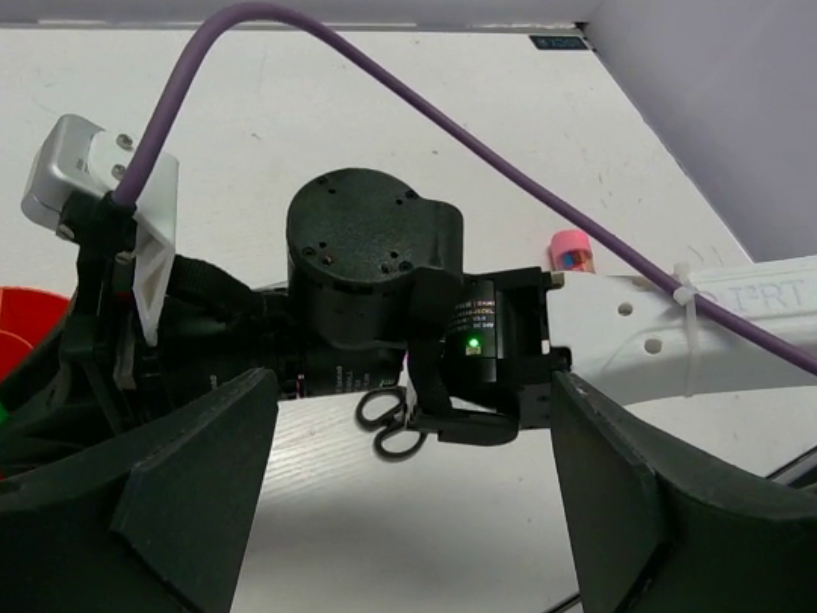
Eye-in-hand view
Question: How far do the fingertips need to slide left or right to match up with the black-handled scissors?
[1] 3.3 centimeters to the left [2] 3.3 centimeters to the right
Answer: 1

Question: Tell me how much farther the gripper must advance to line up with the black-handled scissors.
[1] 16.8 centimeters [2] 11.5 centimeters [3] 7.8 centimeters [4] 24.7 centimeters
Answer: 1

